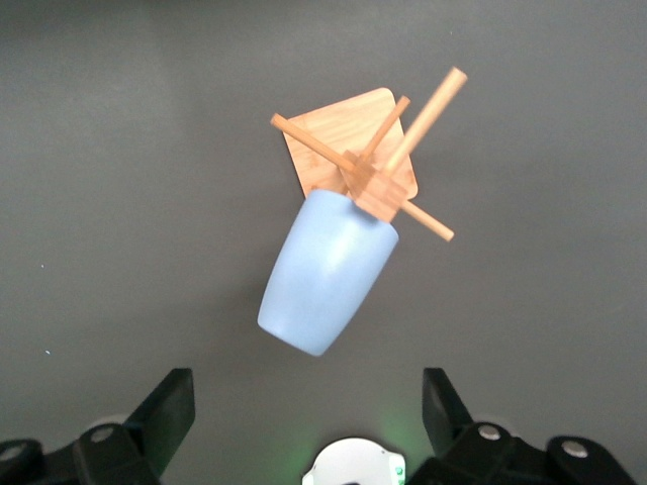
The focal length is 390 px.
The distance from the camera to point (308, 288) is 26.2 centimetres.
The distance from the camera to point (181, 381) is 14.0 centimetres.
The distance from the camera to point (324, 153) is 33.6 centimetres.
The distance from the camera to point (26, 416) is 67.4 centimetres.
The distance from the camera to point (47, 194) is 57.7 centimetres.
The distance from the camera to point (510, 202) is 59.0 centimetres.
